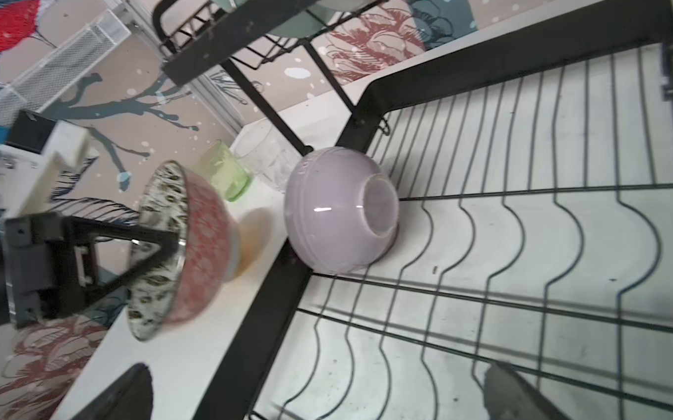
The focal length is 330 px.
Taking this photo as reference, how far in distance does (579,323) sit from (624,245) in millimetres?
57

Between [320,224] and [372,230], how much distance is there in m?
0.042

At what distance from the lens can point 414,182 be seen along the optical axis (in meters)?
0.359

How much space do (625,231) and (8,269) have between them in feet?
1.313

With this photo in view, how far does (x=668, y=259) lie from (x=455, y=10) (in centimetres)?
45.0

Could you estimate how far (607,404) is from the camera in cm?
19.8

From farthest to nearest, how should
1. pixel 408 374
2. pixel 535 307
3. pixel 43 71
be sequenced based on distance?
pixel 43 71 → pixel 408 374 → pixel 535 307

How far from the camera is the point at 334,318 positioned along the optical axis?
33.0cm

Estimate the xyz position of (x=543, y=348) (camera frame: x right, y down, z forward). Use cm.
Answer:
(13.1, 8.2, 22.5)

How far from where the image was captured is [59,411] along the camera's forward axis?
0.550m

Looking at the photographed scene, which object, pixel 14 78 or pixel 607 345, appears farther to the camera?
pixel 14 78

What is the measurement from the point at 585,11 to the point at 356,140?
0.777 feet

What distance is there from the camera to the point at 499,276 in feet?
0.856

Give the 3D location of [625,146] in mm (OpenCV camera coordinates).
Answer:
(216, -46, 261)

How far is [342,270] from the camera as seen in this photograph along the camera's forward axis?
0.296m

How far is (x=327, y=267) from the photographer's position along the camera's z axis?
0.292 metres

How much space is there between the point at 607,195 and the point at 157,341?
564 millimetres

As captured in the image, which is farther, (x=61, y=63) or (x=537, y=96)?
(x=61, y=63)

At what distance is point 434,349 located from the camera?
25.9 centimetres

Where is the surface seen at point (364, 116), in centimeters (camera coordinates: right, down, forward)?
(3.4, -11.1, 41.5)

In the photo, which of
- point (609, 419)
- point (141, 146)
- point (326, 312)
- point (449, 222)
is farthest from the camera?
point (141, 146)

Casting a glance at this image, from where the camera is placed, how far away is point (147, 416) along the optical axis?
0.304 ft
